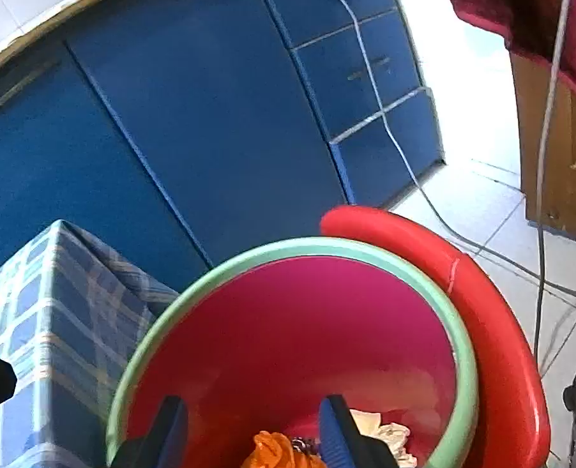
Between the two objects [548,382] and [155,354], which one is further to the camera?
[548,382]

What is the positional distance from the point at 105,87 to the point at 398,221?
54.7cm

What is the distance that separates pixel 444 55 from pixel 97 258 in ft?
3.104

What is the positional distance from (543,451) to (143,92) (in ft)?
2.339

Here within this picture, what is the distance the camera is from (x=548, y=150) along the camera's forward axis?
0.697 meters

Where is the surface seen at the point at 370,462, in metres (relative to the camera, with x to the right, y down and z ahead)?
(0.021, 0.052, 0.078)

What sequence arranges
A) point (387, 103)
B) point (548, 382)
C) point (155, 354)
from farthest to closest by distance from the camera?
point (387, 103), point (548, 382), point (155, 354)

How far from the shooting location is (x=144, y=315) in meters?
0.445

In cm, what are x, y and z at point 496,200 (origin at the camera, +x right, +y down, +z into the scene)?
(56.8, -11.3, 96.3)

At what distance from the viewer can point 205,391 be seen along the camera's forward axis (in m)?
0.318

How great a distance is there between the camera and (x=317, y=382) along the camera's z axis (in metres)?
0.389

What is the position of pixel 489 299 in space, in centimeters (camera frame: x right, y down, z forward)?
(12.2, 3.4, 21.2)

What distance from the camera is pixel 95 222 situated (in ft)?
2.138

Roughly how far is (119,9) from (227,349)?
1.938 feet

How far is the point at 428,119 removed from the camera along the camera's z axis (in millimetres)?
1052

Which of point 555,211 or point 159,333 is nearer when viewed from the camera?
point 159,333

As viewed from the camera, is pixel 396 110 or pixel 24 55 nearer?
pixel 24 55

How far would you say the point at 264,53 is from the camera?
73.3 cm

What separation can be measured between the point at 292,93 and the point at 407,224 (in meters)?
0.601

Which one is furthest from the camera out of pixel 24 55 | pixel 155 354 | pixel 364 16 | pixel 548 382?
pixel 364 16

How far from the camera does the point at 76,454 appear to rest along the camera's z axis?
0.577ft

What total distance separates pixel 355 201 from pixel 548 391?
64.0 centimetres

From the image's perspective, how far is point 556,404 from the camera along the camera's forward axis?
0.523 meters
